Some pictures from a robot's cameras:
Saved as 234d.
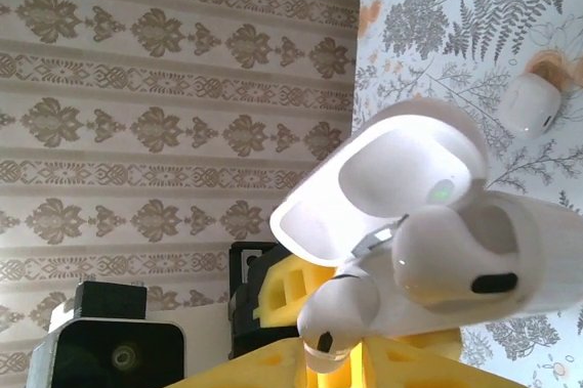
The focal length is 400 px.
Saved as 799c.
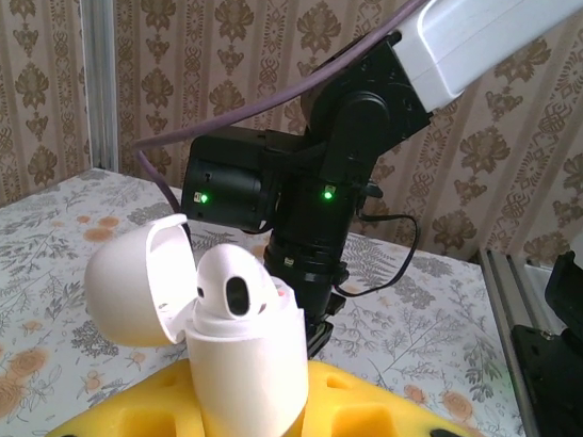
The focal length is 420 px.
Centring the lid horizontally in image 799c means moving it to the right.
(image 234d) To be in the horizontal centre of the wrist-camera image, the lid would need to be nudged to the left.
